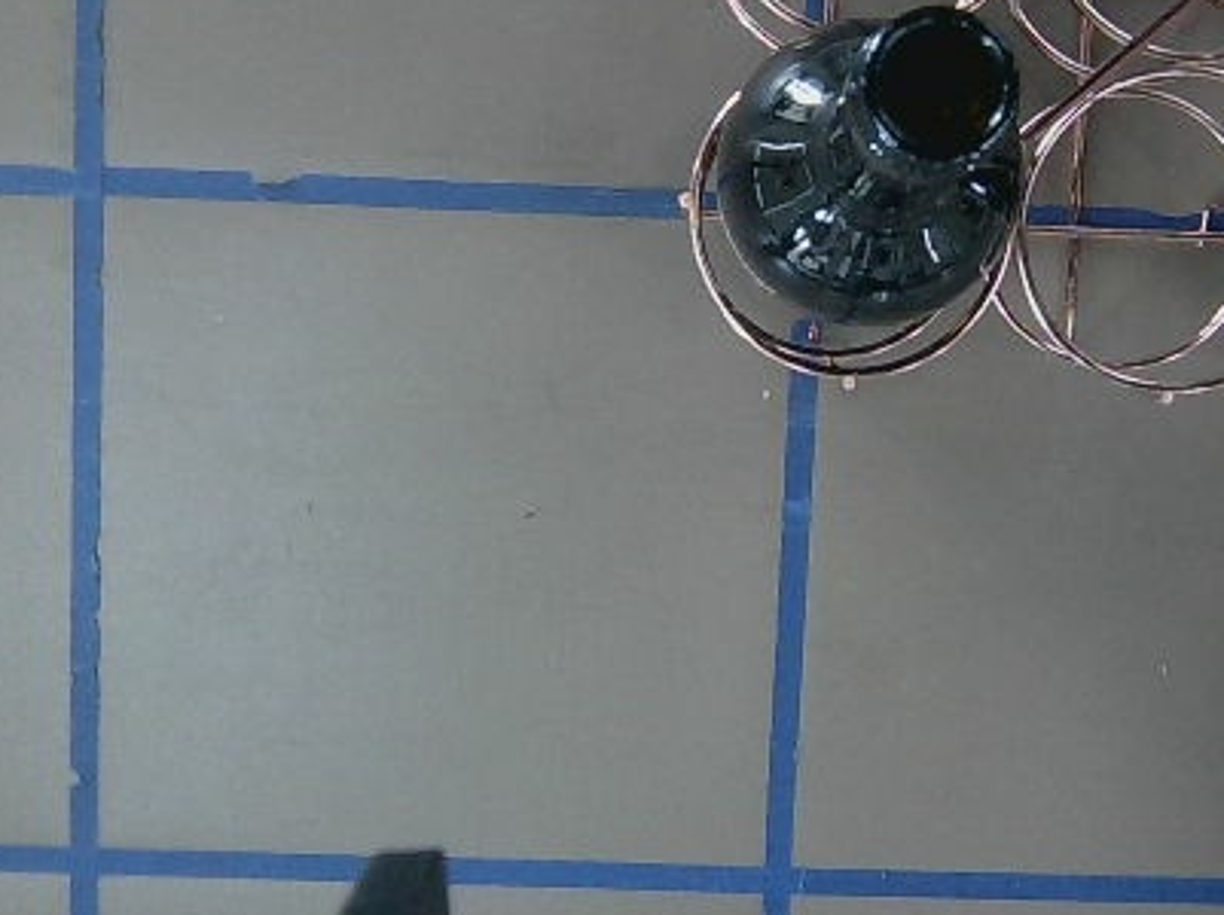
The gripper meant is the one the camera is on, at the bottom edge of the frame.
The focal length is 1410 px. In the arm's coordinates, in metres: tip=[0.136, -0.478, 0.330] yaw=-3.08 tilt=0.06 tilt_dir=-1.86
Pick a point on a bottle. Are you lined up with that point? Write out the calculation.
Bottle: at (905, 83)
Going straight down, the gripper lands at: (785, 484)
Gap right in the image ≈ 0.013 m
Gap up in the image ≈ 0.099 m
Image right, in the arm's axes = (cos(yaw), sin(yaw)) = (cos(-3.08), sin(-3.08)) = (-0.998, -0.062)
Image up, in the arm's axes = (-sin(yaw), cos(yaw)) = (0.062, -0.998)
Move = gap right * image right + gap up * image up = 0.013 * (-0.998, -0.062) + 0.099 * (0.062, -0.998) = (-0.007, -0.100) m
New position = tip + move = (0.136, -0.478) + (-0.007, -0.100) = (0.129, -0.578) m
Distance to move = sqrt((-0.007)^2 + (-0.100)^2) = 0.100 m
Lined up (within 0.02 m)? 0.100 >= 0.02, so no
